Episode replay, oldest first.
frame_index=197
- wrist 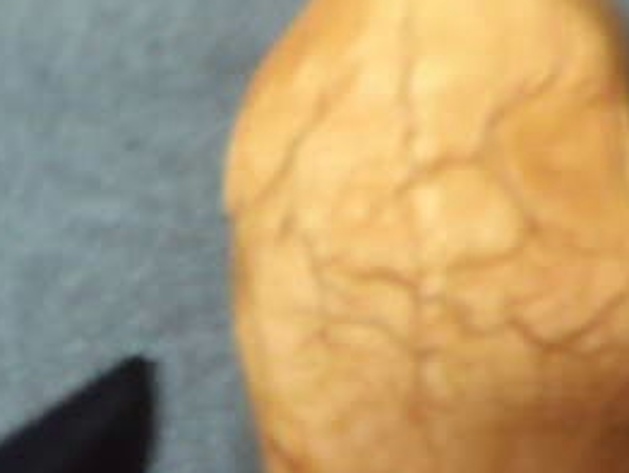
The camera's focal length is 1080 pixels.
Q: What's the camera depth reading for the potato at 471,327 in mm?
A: 106 millimeters
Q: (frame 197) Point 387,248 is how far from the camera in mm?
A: 108 millimeters
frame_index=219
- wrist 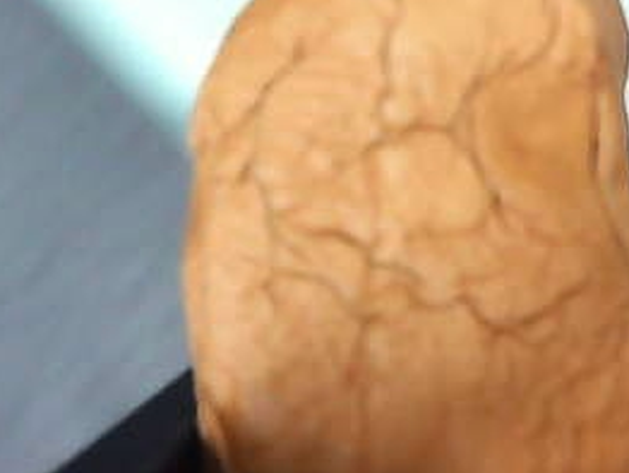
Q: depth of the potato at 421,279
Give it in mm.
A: 97 millimeters
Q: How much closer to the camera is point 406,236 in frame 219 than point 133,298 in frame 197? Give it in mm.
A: 57 millimeters
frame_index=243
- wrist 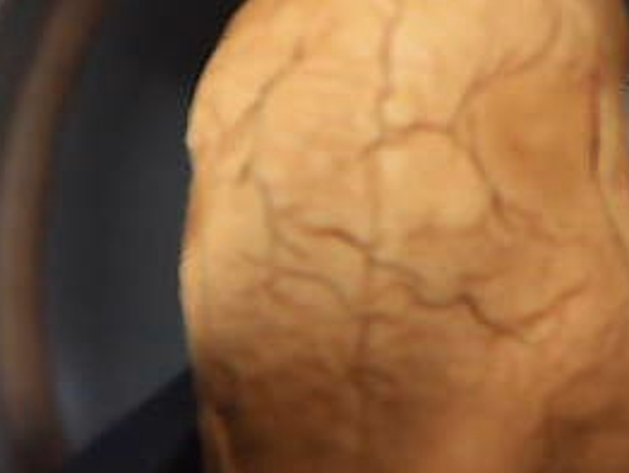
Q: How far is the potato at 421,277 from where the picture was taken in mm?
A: 98 millimeters
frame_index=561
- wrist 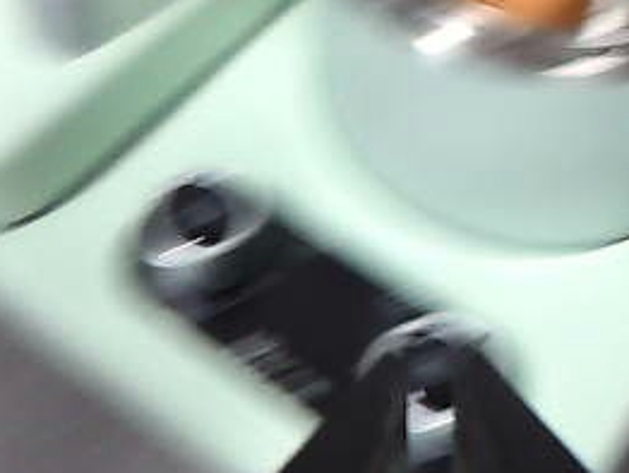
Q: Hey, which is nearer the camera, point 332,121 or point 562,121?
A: Point 562,121
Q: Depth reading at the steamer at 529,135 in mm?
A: 292 millimeters
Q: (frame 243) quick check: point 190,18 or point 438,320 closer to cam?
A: Point 438,320
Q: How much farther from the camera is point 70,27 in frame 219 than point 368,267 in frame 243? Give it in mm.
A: 263 millimeters
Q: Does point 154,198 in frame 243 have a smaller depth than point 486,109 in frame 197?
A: No
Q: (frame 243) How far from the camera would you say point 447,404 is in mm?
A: 98 millimeters
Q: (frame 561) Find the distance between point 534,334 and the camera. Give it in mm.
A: 322 millimeters
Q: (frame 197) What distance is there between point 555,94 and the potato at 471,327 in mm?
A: 26 millimeters
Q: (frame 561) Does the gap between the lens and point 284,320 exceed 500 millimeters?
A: No
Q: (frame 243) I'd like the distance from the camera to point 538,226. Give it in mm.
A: 101 millimeters
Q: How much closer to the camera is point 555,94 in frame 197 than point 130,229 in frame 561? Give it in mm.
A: 236 millimeters
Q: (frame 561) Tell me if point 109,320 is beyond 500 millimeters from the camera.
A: No
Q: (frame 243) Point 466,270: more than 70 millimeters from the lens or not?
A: Yes
